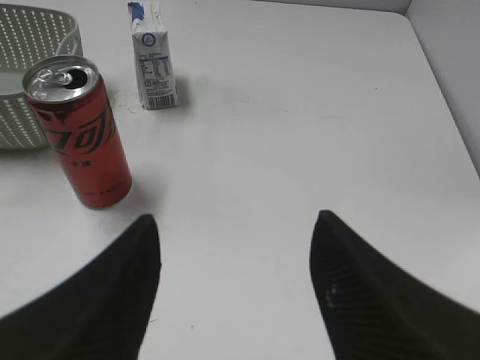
i wonder if the can is wider than 10 cm
Yes or no?
No.
Measure the can for me, longest side. Measure in cm. Reply in plain English.
Somewhere around 14.6 cm.
how far the carton at x=153, y=66 from the can at x=81, y=133
Measure in cm. Reply in plain English.
Somewhere around 15.1 cm.
